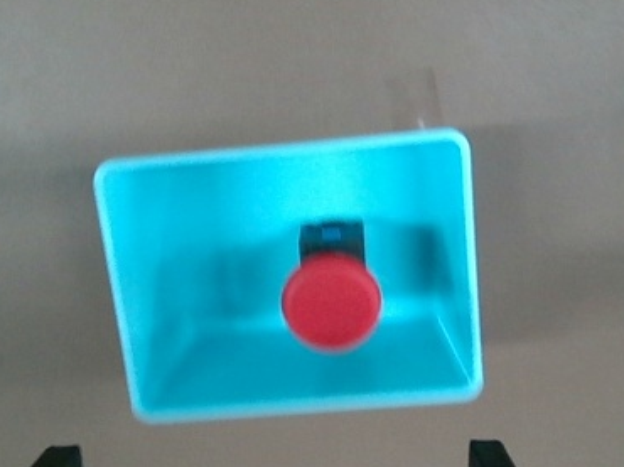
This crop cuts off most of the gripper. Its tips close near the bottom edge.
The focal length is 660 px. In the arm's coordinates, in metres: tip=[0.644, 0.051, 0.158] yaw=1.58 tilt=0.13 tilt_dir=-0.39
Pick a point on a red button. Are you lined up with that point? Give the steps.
Red button: pixel (333, 297)
Going straight down, the gripper lands at: (307, 314)
Gap right in the picture: about 0.010 m
Gap up in the picture: about 0.007 m
Picture right, in the arm's axes = (cos(yaw), sin(yaw)) = (cos(1.58), sin(1.58)) = (-0.009, 1.000)
Picture up, in the arm's axes = (-sin(yaw), cos(yaw)) = (-1.000, -0.009)
Move = gap right * picture right + gap up * picture up = 0.010 * (-0.009, 1.000) + 0.007 * (-1.000, -0.009) = (-0.007, 0.010) m
New position = tip + move = (0.644, 0.051) + (-0.007, 0.010) = (0.637, 0.061) m
Length of the move = sqrt((-0.007)^2 + 0.010^2) = 0.012 m
Lined up (within 0.02 m)? 0.012 < 0.02, so yes
